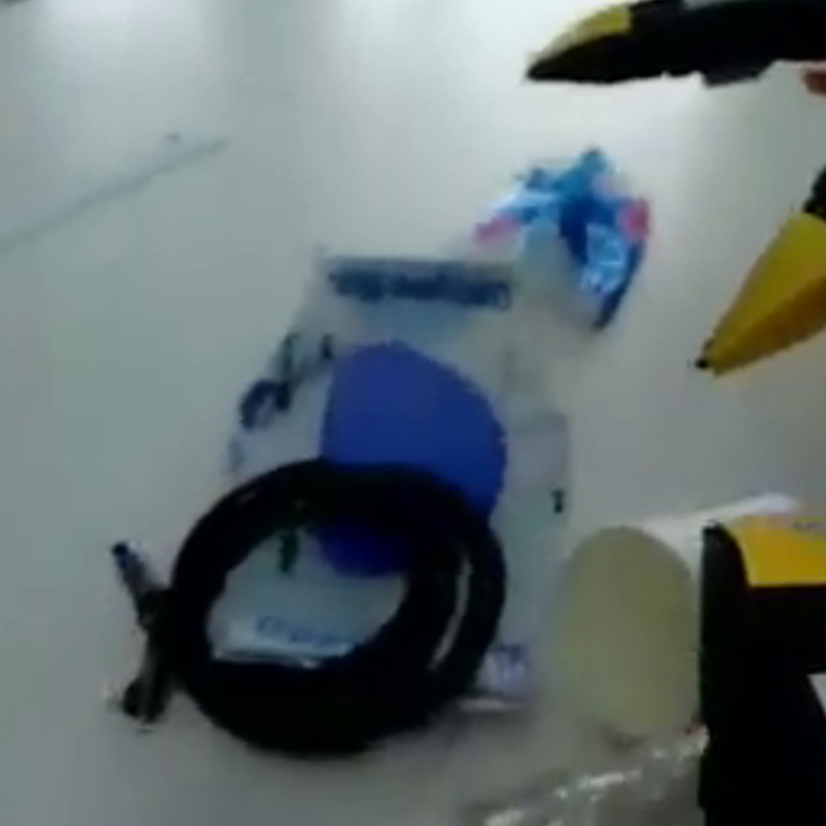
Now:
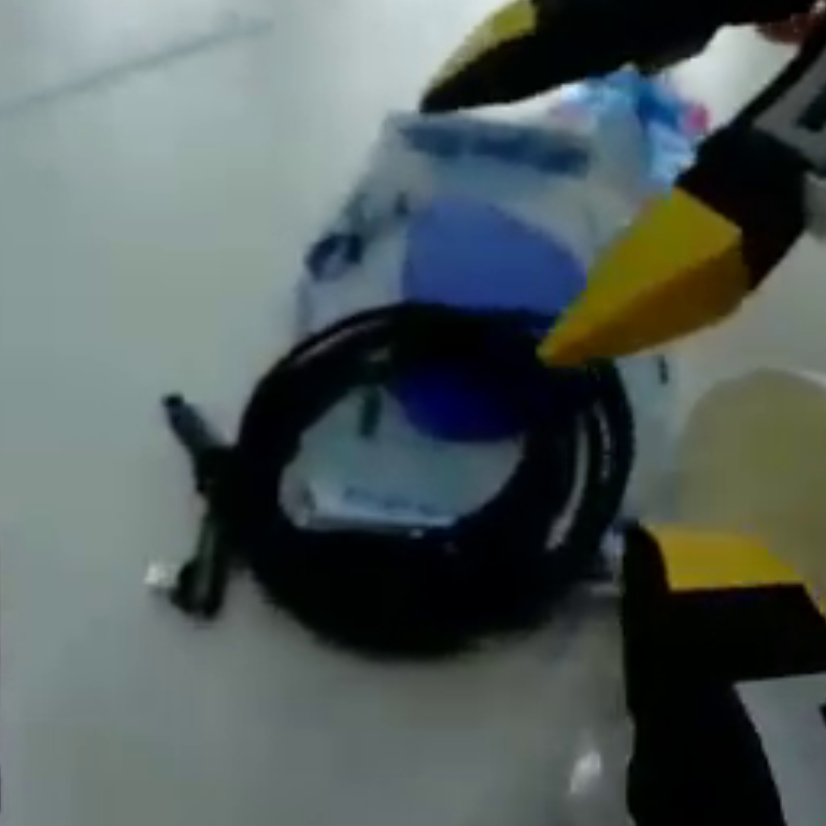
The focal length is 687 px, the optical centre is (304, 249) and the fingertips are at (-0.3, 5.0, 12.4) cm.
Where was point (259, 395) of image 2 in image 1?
[188, 545]
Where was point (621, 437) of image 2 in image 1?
[492, 579]
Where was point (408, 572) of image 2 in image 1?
[316, 687]
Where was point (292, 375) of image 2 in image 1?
[216, 527]
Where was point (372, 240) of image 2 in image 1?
[299, 387]
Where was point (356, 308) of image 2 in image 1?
[278, 460]
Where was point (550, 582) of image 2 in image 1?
[434, 697]
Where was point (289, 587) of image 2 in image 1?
[217, 703]
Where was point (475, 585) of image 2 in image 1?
[374, 696]
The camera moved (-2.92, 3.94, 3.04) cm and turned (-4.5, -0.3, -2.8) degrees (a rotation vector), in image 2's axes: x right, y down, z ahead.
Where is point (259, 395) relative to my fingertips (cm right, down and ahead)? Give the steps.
Same point in image 1: (188, 545)
Lens distortion: too large to triangulate
Estimated depth ≈ 18.8 cm
Right of the camera = (x - centre x) × depth / focal length = (259 - 304) × 18.8 / 687 = -1.2 cm
Down from the camera = (y - centre y) × depth / focal length = (395 - 249) × 18.8 / 687 = 4.0 cm
From the fingertips = (right, down, depth) - fingertips = (-1.2, 4.0, 18.8) - (-0.3, 5.0, 12.4) = (-0.9, -1.0, 6.4) cm
If I closed now, would that point be between the fingertips? no
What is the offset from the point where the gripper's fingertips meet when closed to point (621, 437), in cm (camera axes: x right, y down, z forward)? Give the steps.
Same point in image 1: (492, 579)
Lens distortion: too large to triangulate
Estimated depth ≈ 17.2 cm
Right of the camera ≈ 8.8 cm
Down from the camera ≈ 5.2 cm
From the fingertips = (right, down, depth) - fingertips = (8.8, 5.2, 17.2) - (-0.3, 5.0, 12.4) = (9.1, 0.2, 4.8) cm
If I closed now, would that point be between the fingertips? no
